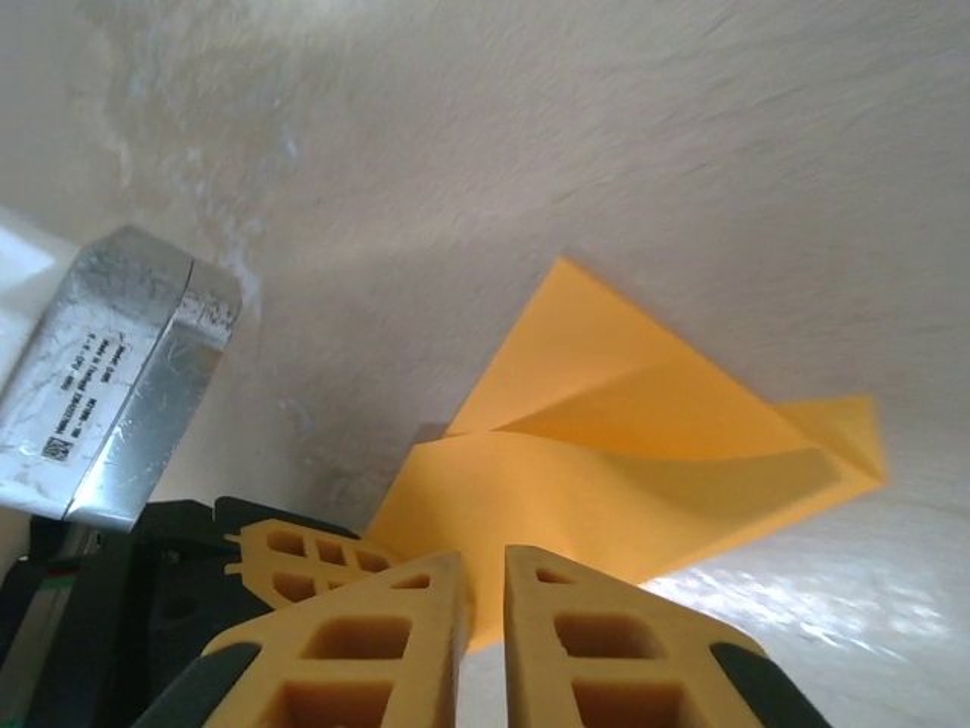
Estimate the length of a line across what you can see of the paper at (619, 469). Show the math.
Real size ≈ 7.2 cm
Edge pixels: (544, 281), (660, 573)
Size in the image = √((660 - 544)² + (573 - 281)²) = 314 px
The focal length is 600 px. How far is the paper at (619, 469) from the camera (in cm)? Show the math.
Depth = focal length × real size / size in the image = 600 × 7.2 / 314 = 13.8 cm
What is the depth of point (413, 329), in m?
0.156
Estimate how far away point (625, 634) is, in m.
0.072
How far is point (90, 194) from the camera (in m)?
0.204
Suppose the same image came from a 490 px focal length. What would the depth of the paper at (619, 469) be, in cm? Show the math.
Depth = focal length × real size / size in the image = 490 × 7.2 / 314 = 11.2 cm
